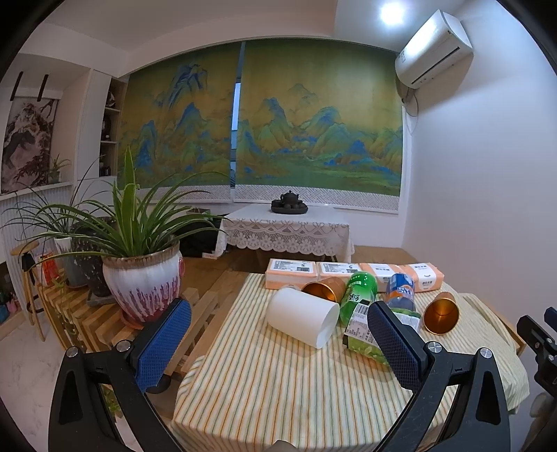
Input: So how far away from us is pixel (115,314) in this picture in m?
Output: 0.33 m
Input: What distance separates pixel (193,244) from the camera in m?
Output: 1.39 m
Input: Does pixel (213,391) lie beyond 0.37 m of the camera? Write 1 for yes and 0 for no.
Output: 0
